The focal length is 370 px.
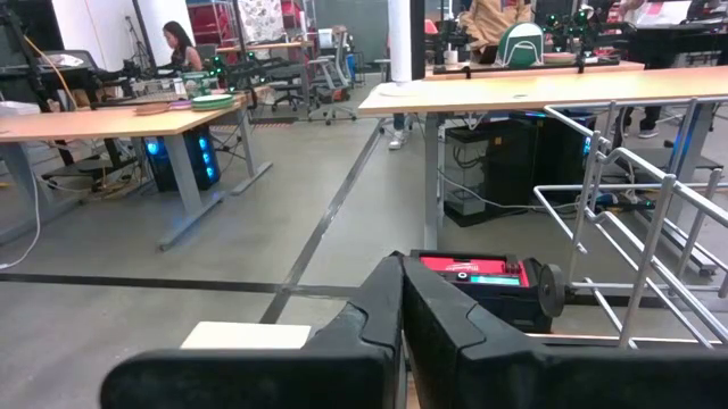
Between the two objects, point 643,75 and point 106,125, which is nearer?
point 643,75

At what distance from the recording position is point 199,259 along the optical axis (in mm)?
2037

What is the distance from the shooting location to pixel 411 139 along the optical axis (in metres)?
3.788

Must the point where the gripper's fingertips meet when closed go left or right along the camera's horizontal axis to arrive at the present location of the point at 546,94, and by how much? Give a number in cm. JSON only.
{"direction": "right", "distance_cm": 73.5}

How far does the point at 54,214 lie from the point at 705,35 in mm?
4434

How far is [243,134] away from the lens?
2.973 m

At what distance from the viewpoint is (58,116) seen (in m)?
2.481

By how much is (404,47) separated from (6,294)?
2.349 m

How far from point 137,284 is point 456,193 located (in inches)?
71.05

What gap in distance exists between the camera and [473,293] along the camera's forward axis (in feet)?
3.495

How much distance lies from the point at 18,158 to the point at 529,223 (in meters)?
3.287

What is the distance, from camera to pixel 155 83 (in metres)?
2.771

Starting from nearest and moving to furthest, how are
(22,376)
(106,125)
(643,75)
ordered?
(22,376)
(643,75)
(106,125)

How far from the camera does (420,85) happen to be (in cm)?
190.6

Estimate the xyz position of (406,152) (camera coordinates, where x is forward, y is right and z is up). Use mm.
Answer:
(3403, 361, 509)

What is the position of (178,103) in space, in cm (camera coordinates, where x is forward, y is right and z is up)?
(241.8, -125.1, 68.8)

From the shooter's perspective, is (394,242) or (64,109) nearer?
(394,242)

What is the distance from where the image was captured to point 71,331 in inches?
62.52

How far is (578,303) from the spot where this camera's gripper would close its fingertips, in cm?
170.2

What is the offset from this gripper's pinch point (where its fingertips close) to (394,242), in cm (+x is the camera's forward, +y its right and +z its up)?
(193.1, 13.7, -17.2)

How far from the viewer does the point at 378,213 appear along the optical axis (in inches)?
93.96

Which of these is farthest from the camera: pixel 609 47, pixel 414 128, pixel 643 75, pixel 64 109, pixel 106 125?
pixel 414 128

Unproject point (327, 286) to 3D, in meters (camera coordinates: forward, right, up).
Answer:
(1.740, -0.191, -0.372)

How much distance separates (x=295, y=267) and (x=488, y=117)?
52.42 inches

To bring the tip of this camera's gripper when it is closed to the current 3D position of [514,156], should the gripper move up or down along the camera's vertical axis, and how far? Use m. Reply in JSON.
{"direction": "up", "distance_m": 0.313}

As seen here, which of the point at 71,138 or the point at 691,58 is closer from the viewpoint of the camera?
the point at 71,138

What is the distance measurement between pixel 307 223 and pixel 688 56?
253.8 centimetres
